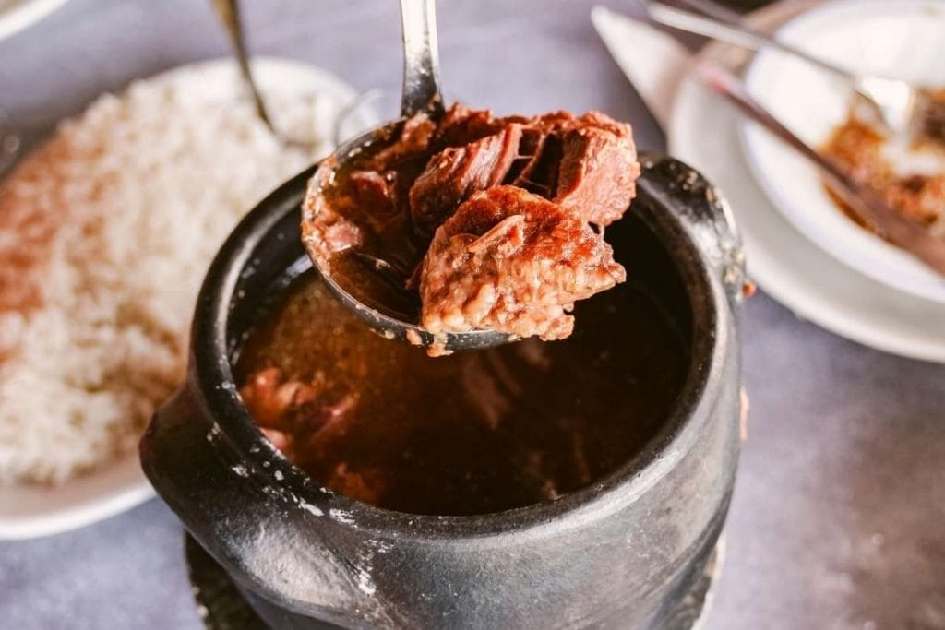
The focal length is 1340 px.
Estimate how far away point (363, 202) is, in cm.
43.3
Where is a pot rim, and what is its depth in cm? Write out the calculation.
Position in the image: (455, 527)
Endpoints: (190, 372), (704, 410)
Size in the image = √((704 − 190)² + (410 − 372)²) = 515 px
Actual size ≈ 16.0 cm
Depth = focal length × actual size / size in the image = 1340 × 16.0 / 515 = 41.6 cm
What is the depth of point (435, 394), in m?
0.491
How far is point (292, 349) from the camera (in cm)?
50.4
